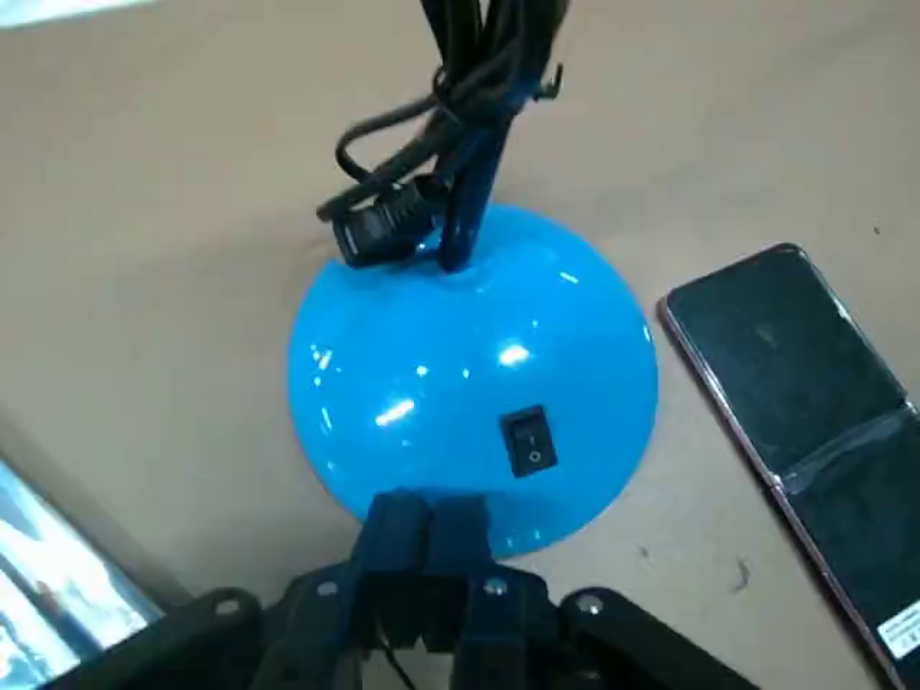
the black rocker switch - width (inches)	0.6
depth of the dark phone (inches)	8.7
